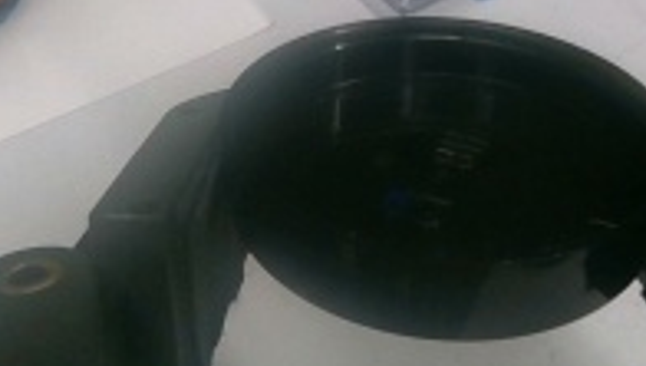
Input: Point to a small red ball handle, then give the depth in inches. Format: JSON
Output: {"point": null, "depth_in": null}
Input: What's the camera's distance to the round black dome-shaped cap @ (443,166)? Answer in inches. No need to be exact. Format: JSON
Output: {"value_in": 4}
